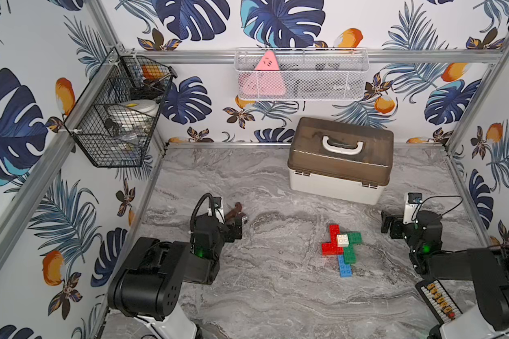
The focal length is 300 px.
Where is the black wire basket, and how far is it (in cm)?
(114, 122), 83.4 cm
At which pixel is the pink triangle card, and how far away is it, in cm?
(263, 81), 89.0 cm
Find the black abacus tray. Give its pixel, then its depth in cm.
(433, 292), 85.0 cm
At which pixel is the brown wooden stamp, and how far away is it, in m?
(236, 212), 1.006 m
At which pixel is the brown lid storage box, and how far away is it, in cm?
(328, 160), 91.8 cm
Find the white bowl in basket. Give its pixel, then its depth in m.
(129, 114), 0.812 m
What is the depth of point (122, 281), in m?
0.472
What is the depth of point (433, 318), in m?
0.828
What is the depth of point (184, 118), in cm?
118.4
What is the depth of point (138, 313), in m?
0.513
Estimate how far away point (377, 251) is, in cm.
95.2
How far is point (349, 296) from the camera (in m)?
0.864
